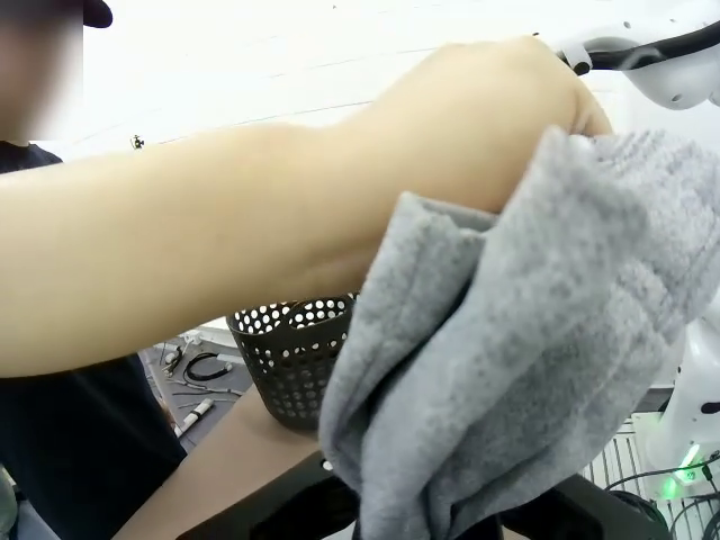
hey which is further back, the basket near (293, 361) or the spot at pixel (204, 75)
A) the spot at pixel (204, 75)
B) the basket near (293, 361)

A) the spot at pixel (204, 75)

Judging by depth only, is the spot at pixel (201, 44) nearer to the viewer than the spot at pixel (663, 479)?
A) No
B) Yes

A) No

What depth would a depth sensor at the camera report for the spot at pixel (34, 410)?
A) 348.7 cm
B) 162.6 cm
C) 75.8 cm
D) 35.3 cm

D) 35.3 cm

